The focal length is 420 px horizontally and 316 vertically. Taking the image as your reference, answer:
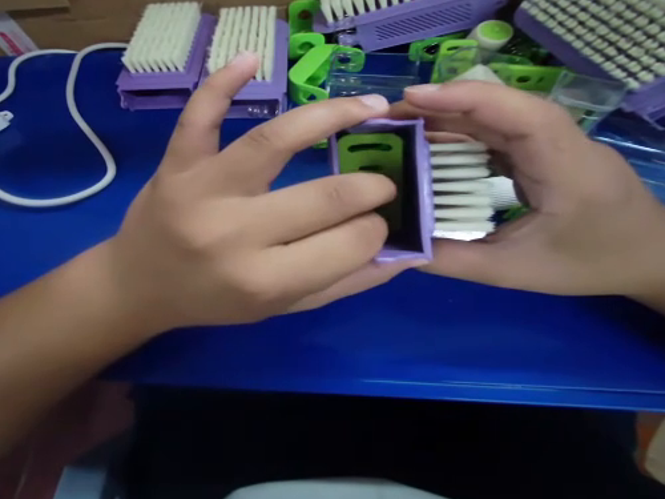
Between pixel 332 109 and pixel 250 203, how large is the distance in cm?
5.0

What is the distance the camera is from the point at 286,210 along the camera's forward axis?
13.4cm

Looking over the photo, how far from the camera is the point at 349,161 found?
0.18m

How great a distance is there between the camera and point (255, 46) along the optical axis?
29.3cm

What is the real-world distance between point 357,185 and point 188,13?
31.8cm

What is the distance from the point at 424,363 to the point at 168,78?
314 mm

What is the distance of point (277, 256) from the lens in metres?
0.13

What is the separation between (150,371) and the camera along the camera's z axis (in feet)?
0.71

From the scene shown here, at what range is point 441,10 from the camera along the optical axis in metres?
0.31

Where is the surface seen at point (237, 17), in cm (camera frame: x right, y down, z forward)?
(-7.7, -25.6, 30.4)

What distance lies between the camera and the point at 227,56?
11.16 inches

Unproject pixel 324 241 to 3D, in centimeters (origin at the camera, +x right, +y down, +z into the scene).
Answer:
(-0.3, -0.4, 14.2)

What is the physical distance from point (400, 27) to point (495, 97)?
10.07 inches

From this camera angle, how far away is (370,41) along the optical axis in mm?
332

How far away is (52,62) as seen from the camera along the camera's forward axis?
363mm

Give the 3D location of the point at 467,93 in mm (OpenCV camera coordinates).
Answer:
(44, -67, 138)
